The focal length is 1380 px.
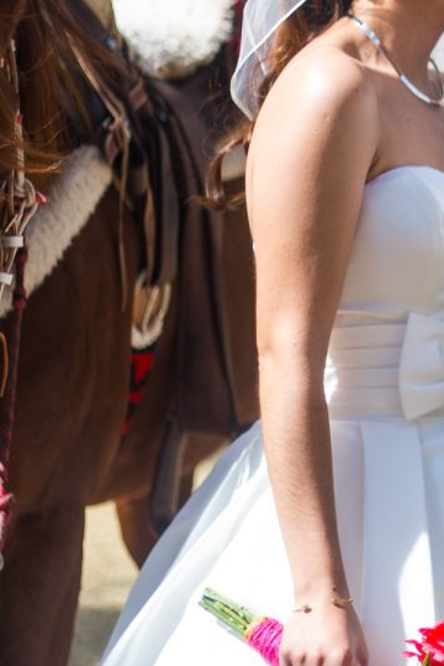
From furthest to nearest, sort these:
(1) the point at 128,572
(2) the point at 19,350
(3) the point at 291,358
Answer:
(1) the point at 128,572, (2) the point at 19,350, (3) the point at 291,358

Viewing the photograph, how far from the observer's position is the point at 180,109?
355cm

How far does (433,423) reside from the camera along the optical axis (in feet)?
7.58

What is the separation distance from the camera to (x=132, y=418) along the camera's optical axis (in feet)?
11.6

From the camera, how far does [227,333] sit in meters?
3.57

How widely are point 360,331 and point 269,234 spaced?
29 cm

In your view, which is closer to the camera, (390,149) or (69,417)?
(390,149)

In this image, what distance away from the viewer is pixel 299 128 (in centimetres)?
211

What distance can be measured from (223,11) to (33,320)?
1.25 meters

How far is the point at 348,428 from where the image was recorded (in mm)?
2293

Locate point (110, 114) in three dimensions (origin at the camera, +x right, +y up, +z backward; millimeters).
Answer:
(-246, 481, -3017)

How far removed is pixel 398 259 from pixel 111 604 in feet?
13.5

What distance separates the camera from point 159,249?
329 centimetres

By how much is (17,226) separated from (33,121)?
274 millimetres

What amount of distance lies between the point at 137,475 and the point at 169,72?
43.0 inches

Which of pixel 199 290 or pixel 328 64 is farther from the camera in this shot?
pixel 199 290

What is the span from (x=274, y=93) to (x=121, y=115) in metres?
0.84

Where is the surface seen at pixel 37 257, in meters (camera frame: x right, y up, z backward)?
(-0.36, 0.15, -2.73)

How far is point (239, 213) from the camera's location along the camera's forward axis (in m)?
4.05

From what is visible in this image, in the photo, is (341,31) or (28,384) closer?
(341,31)

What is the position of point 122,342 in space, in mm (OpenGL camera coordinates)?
(-224, -20, -3138)

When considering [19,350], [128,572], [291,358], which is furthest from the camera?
[128,572]

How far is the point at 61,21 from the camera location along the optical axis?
291cm
